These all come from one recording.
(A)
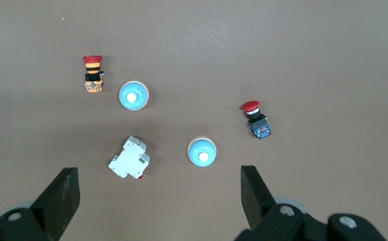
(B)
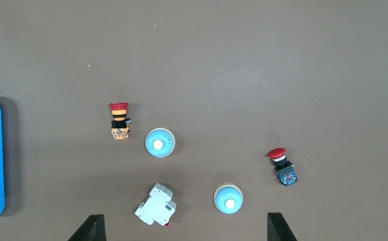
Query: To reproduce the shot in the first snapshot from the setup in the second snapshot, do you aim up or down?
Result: Down.
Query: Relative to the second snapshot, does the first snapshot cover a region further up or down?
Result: Down.
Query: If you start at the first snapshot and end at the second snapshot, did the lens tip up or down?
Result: Up.
